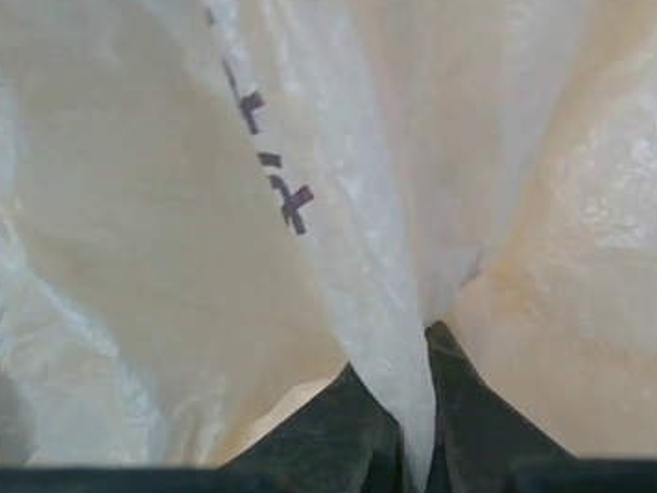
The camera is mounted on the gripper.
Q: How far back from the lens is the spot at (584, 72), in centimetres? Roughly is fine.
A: ~22 cm
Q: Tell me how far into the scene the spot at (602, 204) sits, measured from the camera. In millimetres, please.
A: ~213 mm
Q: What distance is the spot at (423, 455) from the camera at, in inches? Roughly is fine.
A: ~3 in
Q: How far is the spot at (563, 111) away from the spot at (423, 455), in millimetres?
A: ~157 mm
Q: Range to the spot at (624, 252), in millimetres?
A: ~213 mm
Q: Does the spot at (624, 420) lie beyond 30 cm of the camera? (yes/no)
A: No
